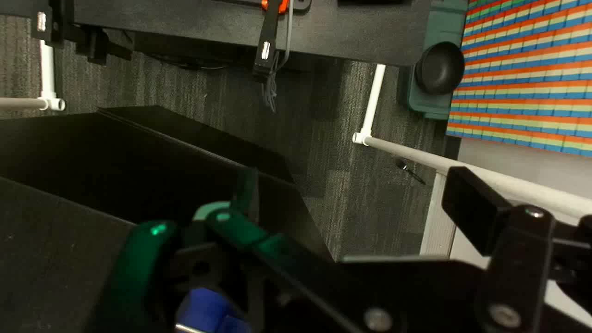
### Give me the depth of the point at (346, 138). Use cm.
169.9

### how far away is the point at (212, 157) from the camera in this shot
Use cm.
85.9

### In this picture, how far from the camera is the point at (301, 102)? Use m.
1.643

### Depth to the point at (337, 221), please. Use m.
1.765

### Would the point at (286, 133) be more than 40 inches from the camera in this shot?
yes

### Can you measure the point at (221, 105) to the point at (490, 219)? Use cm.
149.3

